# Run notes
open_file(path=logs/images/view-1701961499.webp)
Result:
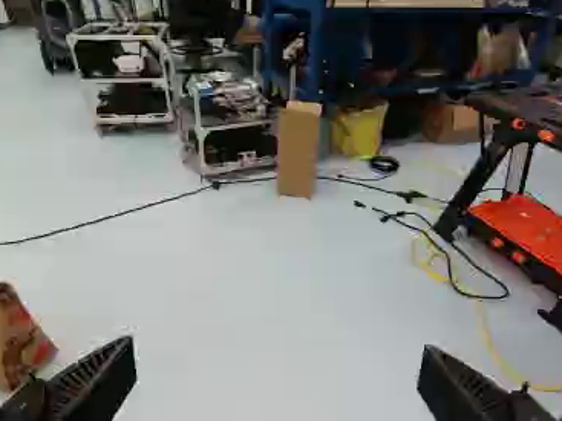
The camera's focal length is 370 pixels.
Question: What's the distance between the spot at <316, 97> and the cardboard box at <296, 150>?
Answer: 0.40 metres

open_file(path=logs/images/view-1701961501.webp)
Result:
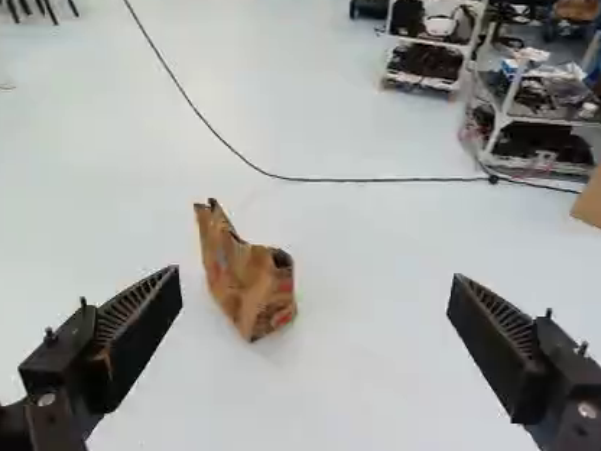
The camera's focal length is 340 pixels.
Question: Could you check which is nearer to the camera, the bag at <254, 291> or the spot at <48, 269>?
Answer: The bag at <254, 291>

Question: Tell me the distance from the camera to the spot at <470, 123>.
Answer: 1.96 metres

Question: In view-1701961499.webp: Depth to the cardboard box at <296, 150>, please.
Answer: 1.98 metres

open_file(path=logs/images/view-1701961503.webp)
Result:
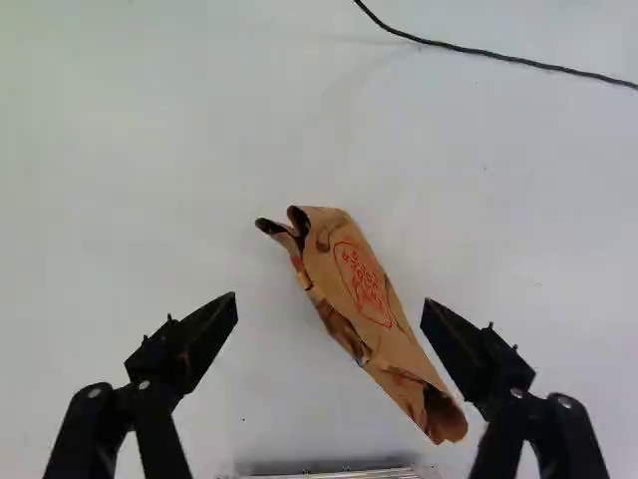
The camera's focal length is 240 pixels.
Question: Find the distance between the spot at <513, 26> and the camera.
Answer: 0.67 metres

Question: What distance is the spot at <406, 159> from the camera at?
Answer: 0.67 metres

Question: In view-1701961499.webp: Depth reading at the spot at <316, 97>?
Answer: 2.19 metres

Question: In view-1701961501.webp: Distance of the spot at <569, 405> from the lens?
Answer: 0.11 metres

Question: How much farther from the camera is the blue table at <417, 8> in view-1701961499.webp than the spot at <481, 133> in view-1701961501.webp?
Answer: 0.34 metres

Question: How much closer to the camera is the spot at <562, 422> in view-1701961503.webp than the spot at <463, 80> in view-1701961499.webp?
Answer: 2.72 metres

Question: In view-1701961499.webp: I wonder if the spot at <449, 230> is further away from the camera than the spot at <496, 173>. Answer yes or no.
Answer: No

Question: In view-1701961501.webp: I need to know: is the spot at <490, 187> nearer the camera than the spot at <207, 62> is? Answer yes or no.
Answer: Yes

